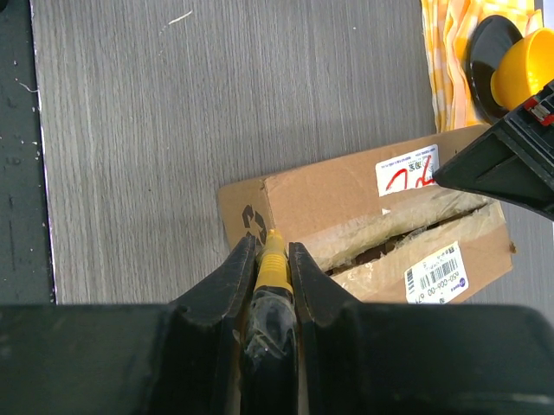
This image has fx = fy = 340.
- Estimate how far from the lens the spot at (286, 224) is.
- 211 millimeters
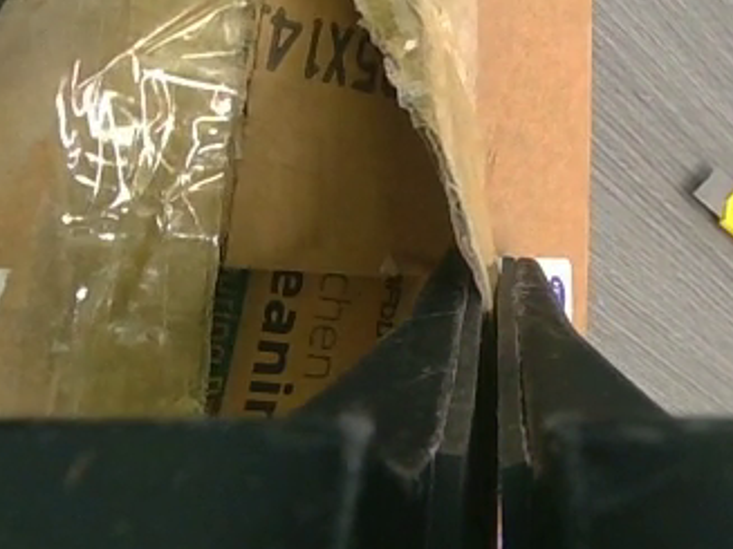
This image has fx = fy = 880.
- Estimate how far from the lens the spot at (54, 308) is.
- 134 millimeters
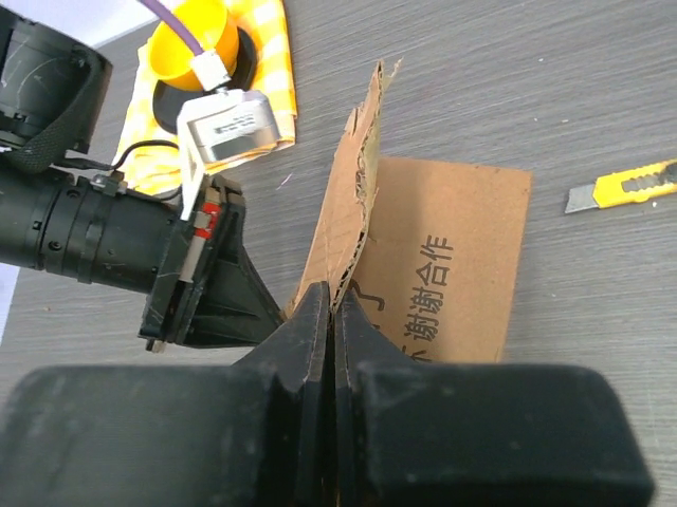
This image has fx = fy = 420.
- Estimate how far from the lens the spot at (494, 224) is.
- 198 millimeters
